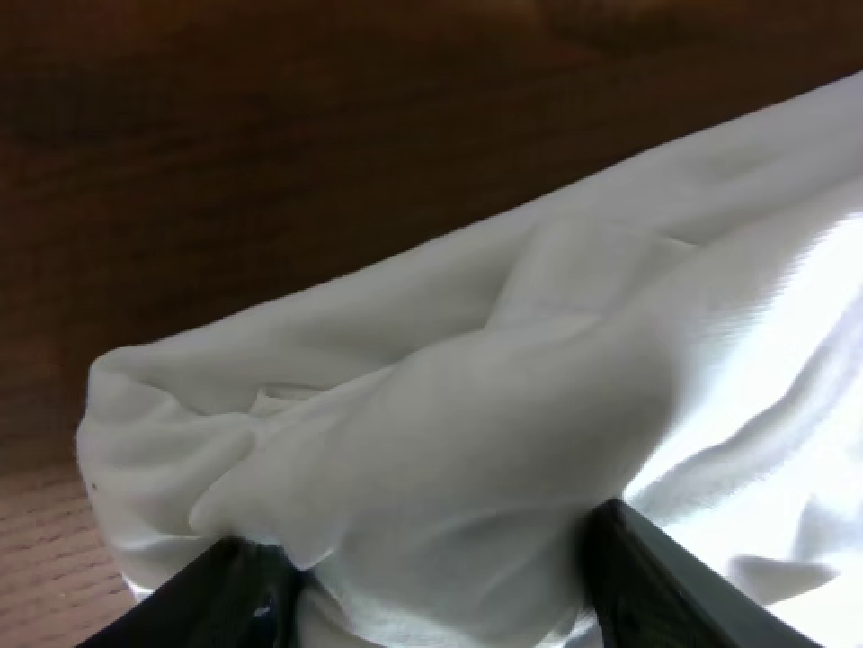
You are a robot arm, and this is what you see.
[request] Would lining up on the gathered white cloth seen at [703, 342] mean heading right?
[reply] Yes.
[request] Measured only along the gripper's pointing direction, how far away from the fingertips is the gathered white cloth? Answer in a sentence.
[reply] The gathered white cloth lies ahead of the gripper tips, along the gripper axis, by 7 millimeters.
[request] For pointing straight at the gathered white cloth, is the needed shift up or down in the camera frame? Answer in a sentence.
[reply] Per the wrist feed, pointing the jaws at the gathered white cloth needs a move up.
